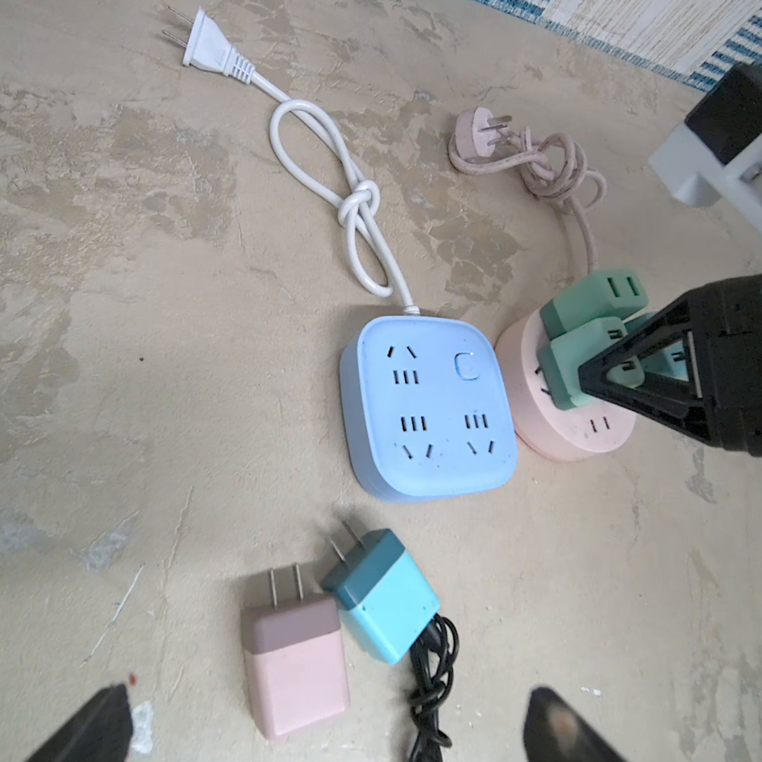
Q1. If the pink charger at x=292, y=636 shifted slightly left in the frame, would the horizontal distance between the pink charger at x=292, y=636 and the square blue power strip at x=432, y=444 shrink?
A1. no

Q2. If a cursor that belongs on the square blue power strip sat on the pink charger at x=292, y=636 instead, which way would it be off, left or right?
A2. left

